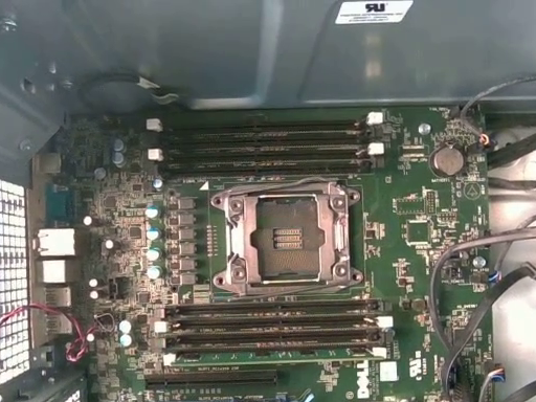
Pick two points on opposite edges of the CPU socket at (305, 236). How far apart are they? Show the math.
Physical span: about 8.5 cm
Edge pixels: (226, 239), (349, 235)
Span in pixels = sqrt((349 - 226)^2 + (239 - 235)^2) = 123 px
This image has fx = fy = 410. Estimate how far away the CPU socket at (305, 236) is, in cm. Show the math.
Distance = focal length * physical span / span in pixels = 410 * 8.5 / 123 = 28.3 cm
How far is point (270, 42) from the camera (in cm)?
20.8
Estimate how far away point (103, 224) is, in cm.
29.1
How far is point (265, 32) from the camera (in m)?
0.199
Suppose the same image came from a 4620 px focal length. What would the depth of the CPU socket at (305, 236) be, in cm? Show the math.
Distance = focal length * physical span / span in pixels = 4620 * 8.5 / 123 = 319.3 cm
